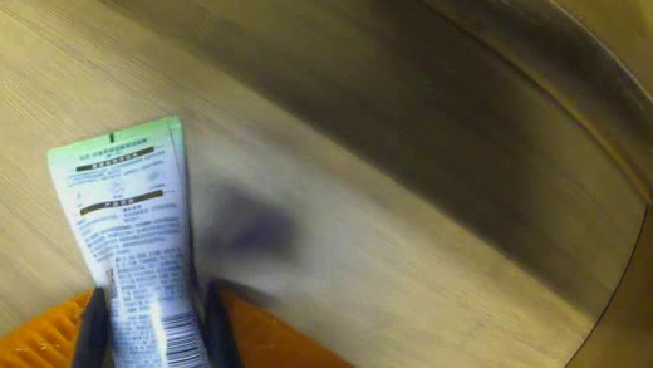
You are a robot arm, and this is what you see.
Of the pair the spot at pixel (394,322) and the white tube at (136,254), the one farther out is the spot at pixel (394,322).
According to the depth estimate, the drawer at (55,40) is fourteen centimetres from the camera.
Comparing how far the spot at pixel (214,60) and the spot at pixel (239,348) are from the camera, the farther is the spot at pixel (214,60).
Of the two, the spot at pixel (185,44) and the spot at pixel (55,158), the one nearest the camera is the spot at pixel (55,158).
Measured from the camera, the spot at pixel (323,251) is sixteen centimetres away.
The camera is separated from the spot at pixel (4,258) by twelve centimetres.
